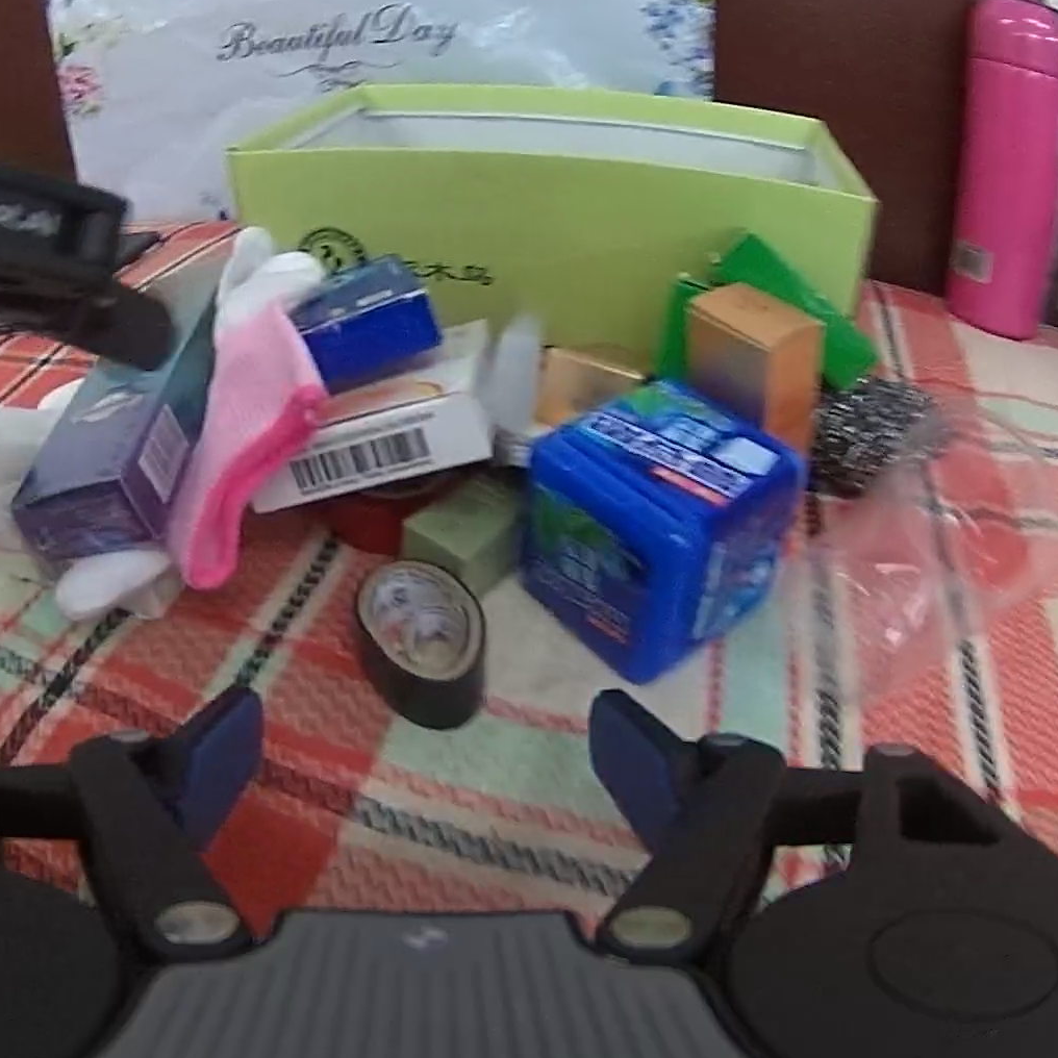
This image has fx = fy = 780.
### For a 1.4 centimetres opening, is the black tape roll narrow enough? Return a boolean.
False

### I need the actual distance from the black tape roll at x=422, y=646 to the blue mint box at x=661, y=526, not the on-screen one. Roughly is fine. Say it as you would aloud.
Six centimetres.

### From where this photo was taken, how far away is the blue mint box? Roughly is fine. Say it as you would aloud.
Seventeen centimetres.

### How far away from the viewer does the black tape roll sit? Roughly is fine. Say it as you would aloud.
Eighteen centimetres.

